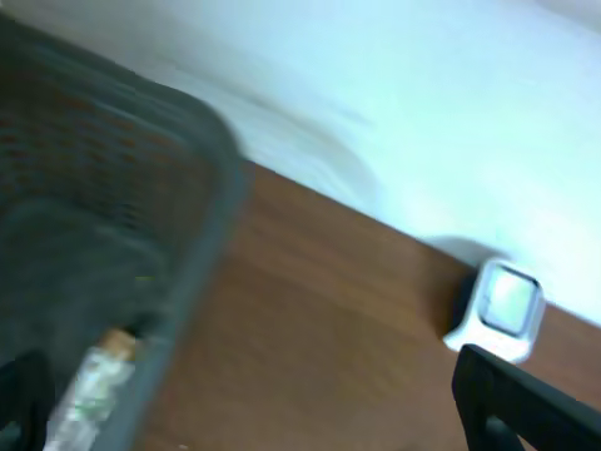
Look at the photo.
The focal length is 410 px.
The gripper's remaining advance to be level with the basket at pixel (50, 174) is 37.1 centimetres.
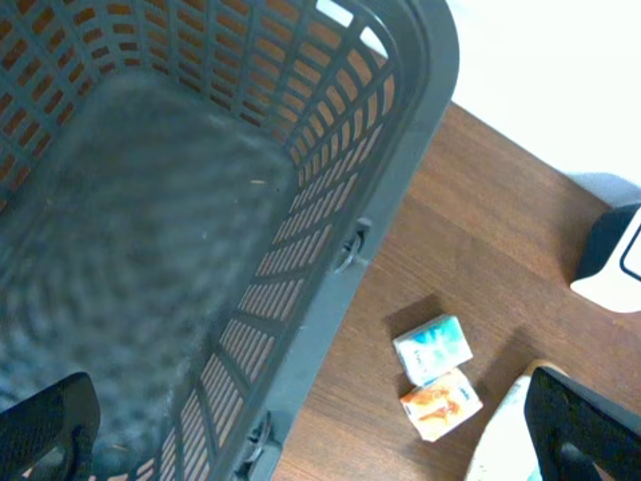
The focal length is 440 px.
The gripper's remaining advance to be level with the basket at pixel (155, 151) is 36.6 centimetres.
